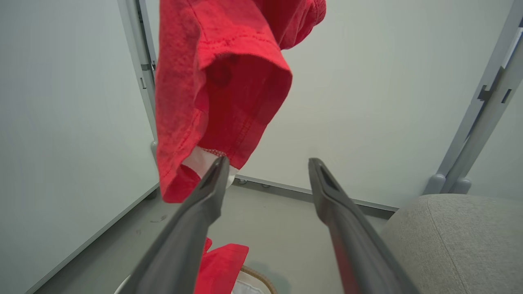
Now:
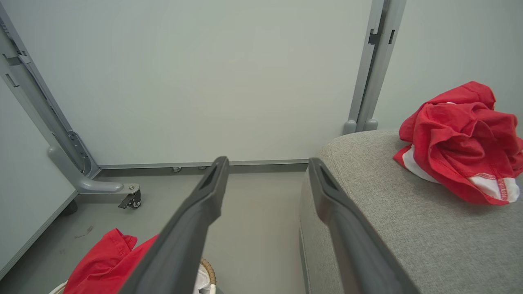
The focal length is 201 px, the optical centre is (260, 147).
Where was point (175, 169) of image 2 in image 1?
[242, 181]
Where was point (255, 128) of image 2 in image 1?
[330, 161]
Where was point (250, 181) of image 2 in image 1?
[311, 211]
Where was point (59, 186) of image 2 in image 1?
[148, 174]
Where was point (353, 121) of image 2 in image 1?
[442, 176]
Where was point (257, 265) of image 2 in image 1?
out of view
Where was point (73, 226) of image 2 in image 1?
[150, 211]
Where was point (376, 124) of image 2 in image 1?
[468, 184]
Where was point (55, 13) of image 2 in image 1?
hidden
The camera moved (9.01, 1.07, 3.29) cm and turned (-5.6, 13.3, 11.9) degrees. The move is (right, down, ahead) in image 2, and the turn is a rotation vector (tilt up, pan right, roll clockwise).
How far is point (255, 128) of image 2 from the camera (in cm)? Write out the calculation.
Same point in image 1: (330, 161)
Lens distortion: small
With the camera's turn undone = (330, 161) rotated by (5.6, -13.3, -11.9) degrees = (280, 132)
Shift in x = 280 - 255 = 25 px
Pixels from centre = 280 - 260 = 20 px
Depth = (focal length * move right - pixels from centre * move ahead) / shift = (201 * 9.01 - 20 * 3.29) / 25 = (1811.01 - 65.8) / 25 = 1745.21 / 25 = 69.8 cm
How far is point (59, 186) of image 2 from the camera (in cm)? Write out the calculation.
Same point in image 1: (148, 174)
Lens distortion: too large to triangulate
Estimated depth: about 60.4 cm
